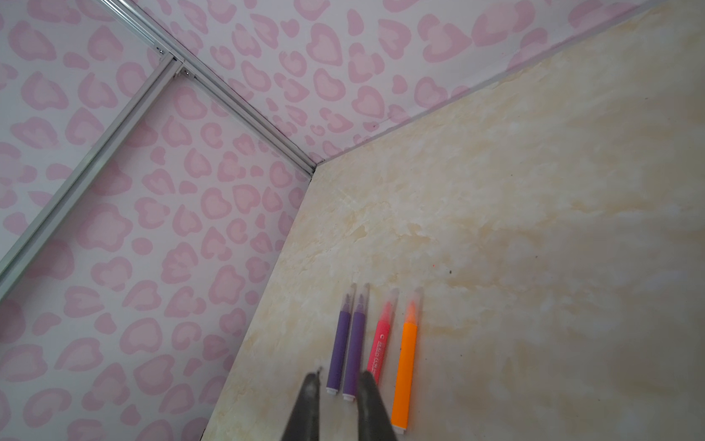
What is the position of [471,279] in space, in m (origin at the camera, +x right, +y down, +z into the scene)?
(0.125, 0.059, 0.305)

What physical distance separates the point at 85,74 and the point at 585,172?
811 millimetres

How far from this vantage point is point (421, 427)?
26.5 cm

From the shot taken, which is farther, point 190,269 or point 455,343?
point 190,269

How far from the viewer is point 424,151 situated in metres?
0.469

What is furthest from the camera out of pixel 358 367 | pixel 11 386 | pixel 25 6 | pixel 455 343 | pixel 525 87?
pixel 25 6

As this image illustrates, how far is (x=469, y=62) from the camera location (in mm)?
466

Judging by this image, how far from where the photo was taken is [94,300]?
501mm

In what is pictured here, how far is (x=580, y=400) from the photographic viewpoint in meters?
0.205

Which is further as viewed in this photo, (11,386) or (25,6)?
(25,6)

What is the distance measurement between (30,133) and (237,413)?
58.9cm

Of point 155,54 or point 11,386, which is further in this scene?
point 155,54

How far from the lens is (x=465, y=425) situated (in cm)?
24.2

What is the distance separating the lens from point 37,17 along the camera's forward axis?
48.7 centimetres

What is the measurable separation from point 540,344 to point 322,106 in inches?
22.37

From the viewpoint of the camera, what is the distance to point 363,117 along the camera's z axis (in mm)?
628

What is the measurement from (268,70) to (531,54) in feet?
1.569

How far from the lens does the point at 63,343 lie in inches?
18.35

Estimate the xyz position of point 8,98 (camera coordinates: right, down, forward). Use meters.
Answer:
(-0.592, -0.196, 0.453)

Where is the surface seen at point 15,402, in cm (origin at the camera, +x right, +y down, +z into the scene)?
(-55.7, 28.1, 42.2)

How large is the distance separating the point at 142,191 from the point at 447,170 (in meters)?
0.597

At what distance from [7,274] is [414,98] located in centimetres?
73.8

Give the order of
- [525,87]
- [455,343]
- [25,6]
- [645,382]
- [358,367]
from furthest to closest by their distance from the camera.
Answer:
[25,6], [525,87], [358,367], [455,343], [645,382]
